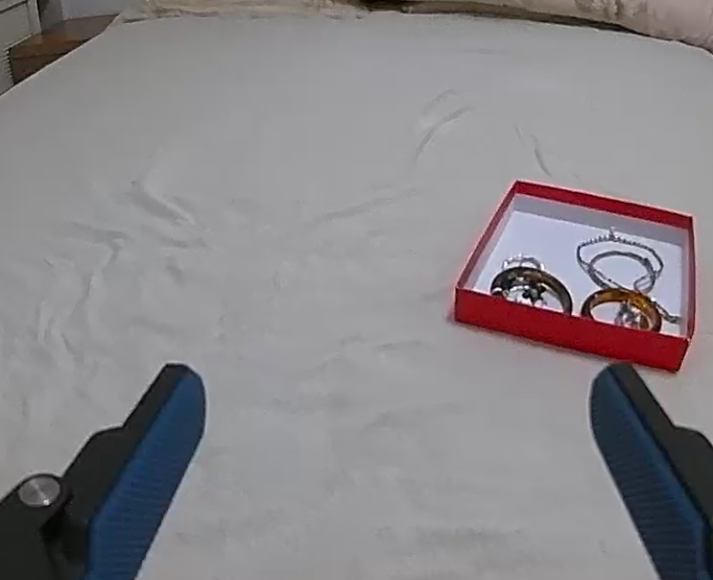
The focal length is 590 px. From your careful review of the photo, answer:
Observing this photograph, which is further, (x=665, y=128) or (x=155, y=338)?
(x=665, y=128)

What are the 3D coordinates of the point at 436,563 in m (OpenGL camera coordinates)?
(0.045, -0.168, -0.331)

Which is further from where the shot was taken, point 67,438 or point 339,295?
point 339,295

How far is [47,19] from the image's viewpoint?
1918mm

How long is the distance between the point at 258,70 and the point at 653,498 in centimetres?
111.4

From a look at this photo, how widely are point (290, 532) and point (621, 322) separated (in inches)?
12.84

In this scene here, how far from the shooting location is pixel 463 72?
1030 mm

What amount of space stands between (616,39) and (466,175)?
0.86m

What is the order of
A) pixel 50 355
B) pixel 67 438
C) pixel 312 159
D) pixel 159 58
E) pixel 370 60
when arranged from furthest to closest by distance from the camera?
pixel 159 58, pixel 370 60, pixel 312 159, pixel 50 355, pixel 67 438

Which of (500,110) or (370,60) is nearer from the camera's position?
(500,110)

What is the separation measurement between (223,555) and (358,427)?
0.14m

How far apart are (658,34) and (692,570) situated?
155.4cm

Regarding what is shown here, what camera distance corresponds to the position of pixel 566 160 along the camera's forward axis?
735 mm

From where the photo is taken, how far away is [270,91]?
975 mm

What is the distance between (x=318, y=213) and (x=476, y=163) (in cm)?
22.8

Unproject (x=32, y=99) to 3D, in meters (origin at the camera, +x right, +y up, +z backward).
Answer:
(-0.688, 0.372, -1.055)

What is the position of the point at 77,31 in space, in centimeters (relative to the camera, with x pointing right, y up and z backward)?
(-103.9, 89.9, -182.6)

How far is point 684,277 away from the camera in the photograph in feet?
1.67

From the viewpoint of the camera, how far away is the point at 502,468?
15.09 inches

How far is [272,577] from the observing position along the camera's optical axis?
32.7 cm

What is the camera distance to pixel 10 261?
0.59 m

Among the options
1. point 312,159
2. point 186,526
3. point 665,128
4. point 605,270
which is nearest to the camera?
point 186,526

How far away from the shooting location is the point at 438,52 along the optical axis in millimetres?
1131
